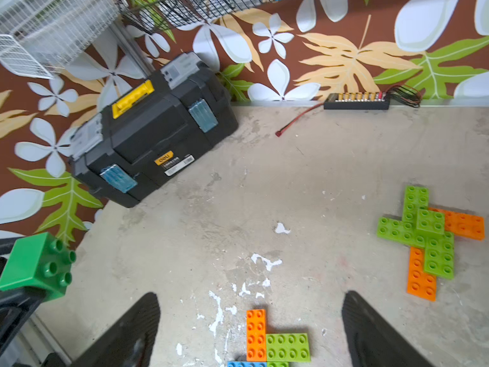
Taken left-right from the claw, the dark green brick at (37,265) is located 13.3 cm left.
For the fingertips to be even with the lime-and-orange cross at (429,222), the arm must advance 19.8 cm.
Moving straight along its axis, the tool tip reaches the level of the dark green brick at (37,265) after 3.5 cm.
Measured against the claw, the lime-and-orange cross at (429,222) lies right.
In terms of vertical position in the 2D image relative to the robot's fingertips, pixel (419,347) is further down.
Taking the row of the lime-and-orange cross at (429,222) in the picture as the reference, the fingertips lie below it.
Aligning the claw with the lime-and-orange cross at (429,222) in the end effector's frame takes 26.4 cm right and 10.4 cm down.
